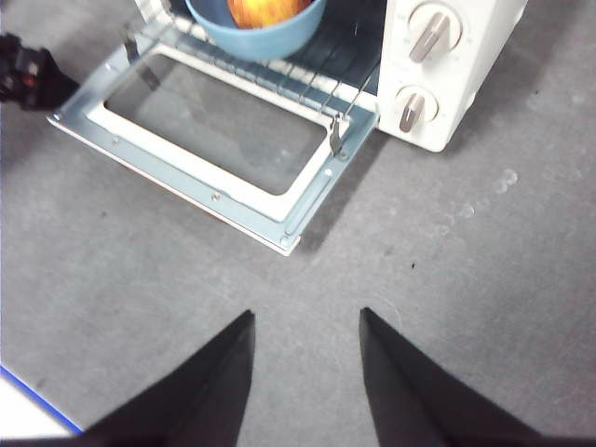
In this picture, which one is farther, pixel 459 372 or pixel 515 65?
pixel 515 65

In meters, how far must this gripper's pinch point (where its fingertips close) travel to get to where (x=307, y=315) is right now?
0.242

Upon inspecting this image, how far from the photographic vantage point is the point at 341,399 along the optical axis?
0.329 m

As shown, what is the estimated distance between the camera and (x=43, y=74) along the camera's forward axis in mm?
436

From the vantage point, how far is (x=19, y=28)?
1.815ft

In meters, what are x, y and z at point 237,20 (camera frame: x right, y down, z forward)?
(-0.060, -0.177, 0.369)

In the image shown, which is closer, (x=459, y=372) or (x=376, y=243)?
(x=459, y=372)

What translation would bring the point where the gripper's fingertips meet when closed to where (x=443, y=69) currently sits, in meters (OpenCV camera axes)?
(0.099, -0.141, 0.183)

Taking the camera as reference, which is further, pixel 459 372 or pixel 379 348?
pixel 459 372

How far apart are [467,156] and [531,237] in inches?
3.79

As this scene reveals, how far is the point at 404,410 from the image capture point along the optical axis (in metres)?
0.082

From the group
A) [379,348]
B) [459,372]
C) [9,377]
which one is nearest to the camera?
[379,348]

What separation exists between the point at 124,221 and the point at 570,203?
16.56 inches

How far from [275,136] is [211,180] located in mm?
98

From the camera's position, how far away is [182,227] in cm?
40.6

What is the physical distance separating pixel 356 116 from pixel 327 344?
210 mm

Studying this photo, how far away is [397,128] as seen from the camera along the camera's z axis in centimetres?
39.1

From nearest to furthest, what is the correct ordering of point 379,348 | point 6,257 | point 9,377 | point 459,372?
point 379,348, point 459,372, point 9,377, point 6,257

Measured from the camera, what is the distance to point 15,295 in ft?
1.272

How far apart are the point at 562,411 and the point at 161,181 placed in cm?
37.6

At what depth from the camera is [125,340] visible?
14.26 inches

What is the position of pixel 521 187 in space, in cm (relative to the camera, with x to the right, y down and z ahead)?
(20.3, -3.2, 39.5)

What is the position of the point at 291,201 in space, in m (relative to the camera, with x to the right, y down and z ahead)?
(-0.013, -0.018, 0.367)

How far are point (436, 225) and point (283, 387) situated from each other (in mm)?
195

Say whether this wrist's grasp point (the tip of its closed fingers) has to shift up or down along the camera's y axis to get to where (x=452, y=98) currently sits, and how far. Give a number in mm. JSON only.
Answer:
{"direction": "up", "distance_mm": 125}

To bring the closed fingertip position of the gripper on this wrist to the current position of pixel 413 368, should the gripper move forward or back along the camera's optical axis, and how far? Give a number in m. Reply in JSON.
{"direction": "back", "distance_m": 0.037}

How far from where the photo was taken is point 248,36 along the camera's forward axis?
1.075ft
